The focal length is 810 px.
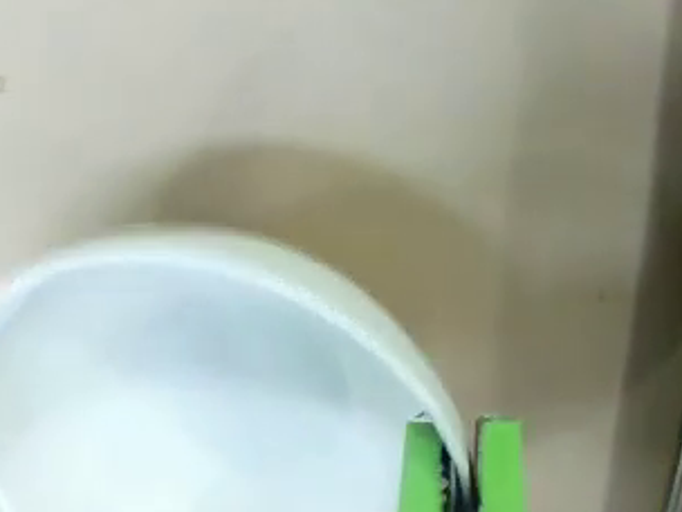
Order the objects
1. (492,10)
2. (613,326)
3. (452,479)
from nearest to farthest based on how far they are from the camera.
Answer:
(452,479)
(492,10)
(613,326)

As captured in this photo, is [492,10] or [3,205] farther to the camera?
[3,205]

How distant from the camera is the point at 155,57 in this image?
170 millimetres

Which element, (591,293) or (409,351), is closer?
(409,351)

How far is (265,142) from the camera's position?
173 mm

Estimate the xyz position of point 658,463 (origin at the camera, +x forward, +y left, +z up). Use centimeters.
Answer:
(18.7, -7.7, -5.2)

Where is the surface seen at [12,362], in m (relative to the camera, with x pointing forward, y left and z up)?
(0.166, 0.072, -0.023)

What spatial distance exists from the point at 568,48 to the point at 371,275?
65mm

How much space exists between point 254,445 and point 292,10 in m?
0.10

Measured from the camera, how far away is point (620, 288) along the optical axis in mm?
171

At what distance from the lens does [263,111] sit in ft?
0.56

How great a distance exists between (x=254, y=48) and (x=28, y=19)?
0.06 meters

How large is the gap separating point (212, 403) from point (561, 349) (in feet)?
0.27

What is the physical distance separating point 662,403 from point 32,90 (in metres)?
0.17

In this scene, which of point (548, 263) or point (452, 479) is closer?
point (452, 479)

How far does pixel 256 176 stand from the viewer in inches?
6.95

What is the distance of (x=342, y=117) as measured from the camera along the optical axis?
0.551 feet

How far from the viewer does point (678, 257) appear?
16.6 cm

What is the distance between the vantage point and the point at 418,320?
0.18 m

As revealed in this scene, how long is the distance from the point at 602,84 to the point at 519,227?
3.5cm

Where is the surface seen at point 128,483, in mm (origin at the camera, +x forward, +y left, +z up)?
(189, 53, -55)

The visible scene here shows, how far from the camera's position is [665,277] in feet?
0.55

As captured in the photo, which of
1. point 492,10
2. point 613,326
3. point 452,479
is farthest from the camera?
point 613,326
